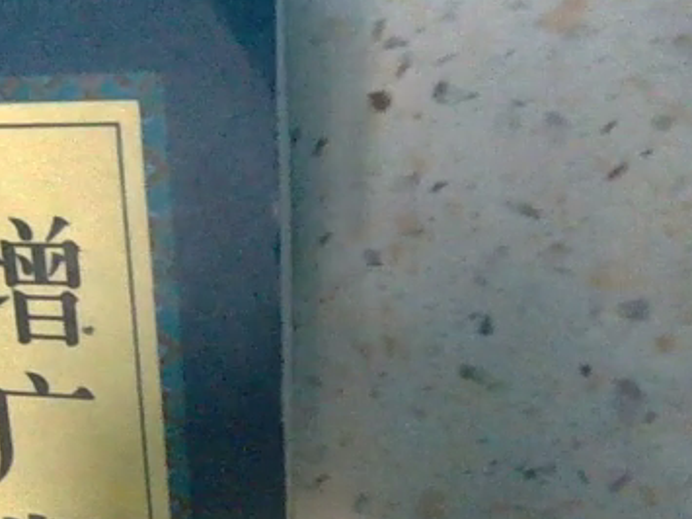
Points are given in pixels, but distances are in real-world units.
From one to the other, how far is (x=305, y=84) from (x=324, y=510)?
51mm

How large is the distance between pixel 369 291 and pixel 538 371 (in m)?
0.02

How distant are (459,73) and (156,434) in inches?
1.99

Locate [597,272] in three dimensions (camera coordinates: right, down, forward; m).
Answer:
(0.027, 0.001, 0.085)

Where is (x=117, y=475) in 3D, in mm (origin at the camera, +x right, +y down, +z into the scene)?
(-25, 24, 82)

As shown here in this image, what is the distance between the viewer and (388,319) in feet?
0.29

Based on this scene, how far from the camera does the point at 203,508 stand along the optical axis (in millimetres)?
82

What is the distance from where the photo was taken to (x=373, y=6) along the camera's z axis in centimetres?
8.5

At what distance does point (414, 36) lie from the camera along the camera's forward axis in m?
0.08

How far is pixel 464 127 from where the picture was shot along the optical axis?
8.5 centimetres

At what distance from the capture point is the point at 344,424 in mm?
91

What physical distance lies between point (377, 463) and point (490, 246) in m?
0.03

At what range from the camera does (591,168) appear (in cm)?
8.4

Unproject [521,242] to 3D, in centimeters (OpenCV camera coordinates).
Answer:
(1.9, -0.2, 8.6)

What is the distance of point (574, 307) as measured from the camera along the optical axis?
3.38 inches

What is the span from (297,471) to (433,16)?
0.179 feet

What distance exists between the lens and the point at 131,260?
77 millimetres

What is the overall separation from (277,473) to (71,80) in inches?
1.81
